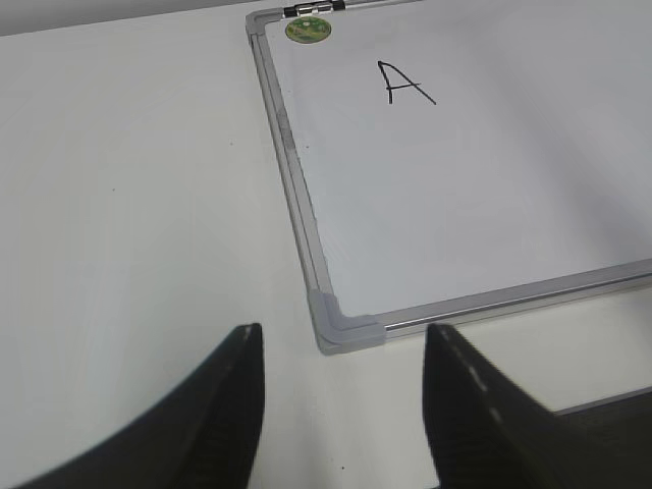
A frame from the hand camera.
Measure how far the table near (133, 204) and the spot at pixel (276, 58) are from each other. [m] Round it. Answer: 0.24 meters.
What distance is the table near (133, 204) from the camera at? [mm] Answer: 452 millimeters.
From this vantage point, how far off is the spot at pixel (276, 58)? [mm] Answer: 570 millimeters.
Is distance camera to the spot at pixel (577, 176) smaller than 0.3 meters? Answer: No.
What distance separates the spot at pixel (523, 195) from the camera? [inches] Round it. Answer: 17 inches.
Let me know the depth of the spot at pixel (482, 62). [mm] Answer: 557 millimeters.
